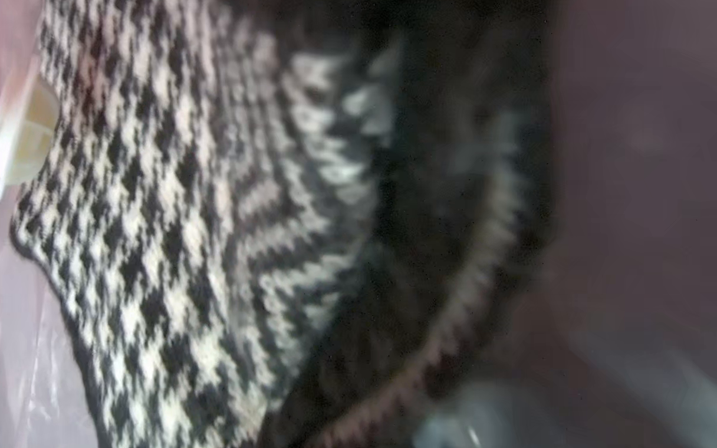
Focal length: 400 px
Q1. between the point at [181, 243] and the point at [42, 233] which is further from camera
A) the point at [42, 233] B) the point at [181, 243]
A1. A)

Q2. between the point at [89, 112] and the point at [302, 408] which is further from camera
A) the point at [302, 408] B) the point at [89, 112]
A2. B)

Q3. between the point at [64, 159] and the point at [127, 352] which is further from camera
A) the point at [64, 159] B) the point at [127, 352]
A3. A)

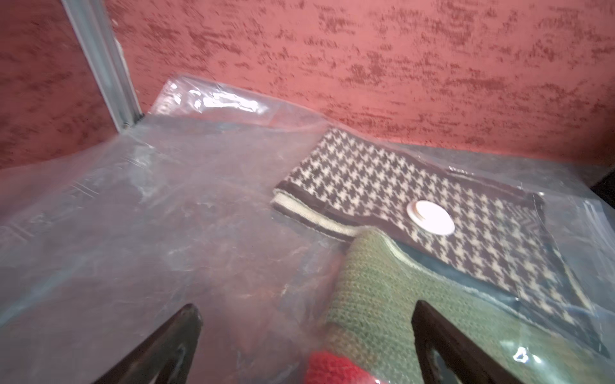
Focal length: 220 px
Q4. between the point at [195, 238] and the point at [249, 324] which is further from camera
A) the point at [195, 238] B) the point at [249, 324]
A4. A)

Q5. between the point at [98, 228] and the point at [541, 237] which is further from camera
A) the point at [541, 237] B) the point at [98, 228]
A5. A)

